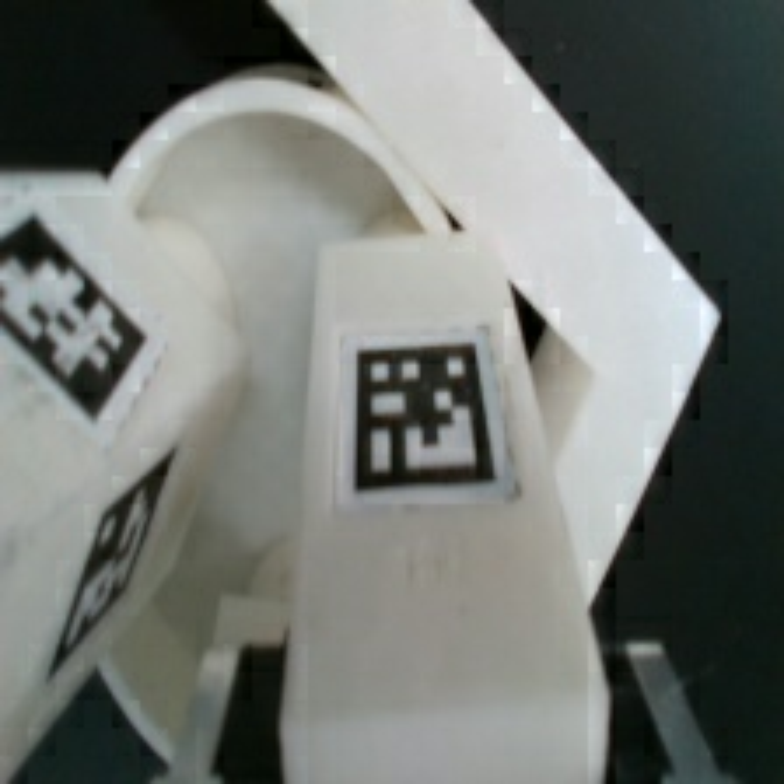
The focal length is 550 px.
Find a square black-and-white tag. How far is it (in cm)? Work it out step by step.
Position in the image: (421, 414)
Edge pixels: (344, 416), (502, 416)
Apparent size = 502 - 344 = 158 px
True size ≈ 2.2 cm
Depth = focal length * true size / apparent size = 550 * 2.2 / 158 = 7.7 cm
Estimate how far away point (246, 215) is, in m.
0.129
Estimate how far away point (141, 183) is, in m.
0.113
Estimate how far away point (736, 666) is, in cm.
17.3
